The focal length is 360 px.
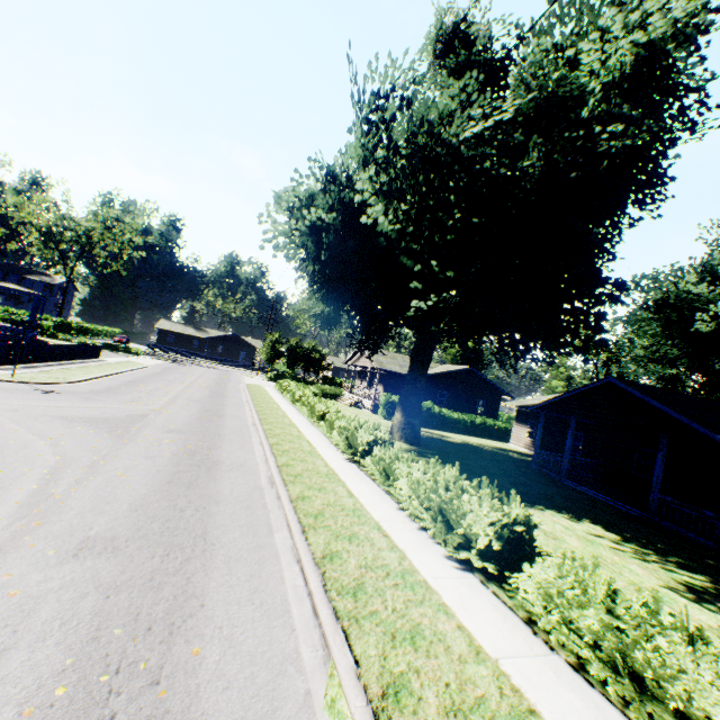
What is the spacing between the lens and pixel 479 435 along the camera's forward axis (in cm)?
3462

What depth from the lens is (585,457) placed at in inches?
963

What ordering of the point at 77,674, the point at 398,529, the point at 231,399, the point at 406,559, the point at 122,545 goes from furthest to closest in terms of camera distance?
the point at 231,399 → the point at 398,529 → the point at 406,559 → the point at 122,545 → the point at 77,674

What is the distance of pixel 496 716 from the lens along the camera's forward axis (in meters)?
3.84

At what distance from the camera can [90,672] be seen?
11.4 ft

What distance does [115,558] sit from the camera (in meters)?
5.25

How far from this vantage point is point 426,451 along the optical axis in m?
20.1

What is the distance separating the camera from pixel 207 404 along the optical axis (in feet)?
66.4

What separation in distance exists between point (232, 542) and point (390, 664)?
3.40m

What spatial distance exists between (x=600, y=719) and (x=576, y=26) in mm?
18437

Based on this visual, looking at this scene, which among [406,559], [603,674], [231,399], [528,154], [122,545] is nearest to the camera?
[603,674]

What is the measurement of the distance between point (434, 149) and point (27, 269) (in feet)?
314

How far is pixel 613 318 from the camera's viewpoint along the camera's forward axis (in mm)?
31578

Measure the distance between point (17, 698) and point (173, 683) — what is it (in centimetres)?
124

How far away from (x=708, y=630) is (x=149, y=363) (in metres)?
41.8

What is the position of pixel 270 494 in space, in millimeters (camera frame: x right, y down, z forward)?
(-2238, 3364, 9008)

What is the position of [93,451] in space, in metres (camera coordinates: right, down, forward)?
(-6.85, 2.36, 9.27)

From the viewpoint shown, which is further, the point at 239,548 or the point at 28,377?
the point at 28,377

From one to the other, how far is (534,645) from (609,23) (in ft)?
48.0

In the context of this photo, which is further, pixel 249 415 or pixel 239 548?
pixel 249 415

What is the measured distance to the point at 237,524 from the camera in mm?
7070

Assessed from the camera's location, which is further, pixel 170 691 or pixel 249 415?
pixel 249 415

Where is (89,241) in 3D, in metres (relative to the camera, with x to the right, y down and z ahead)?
(-42.82, -18.78, 56.97)
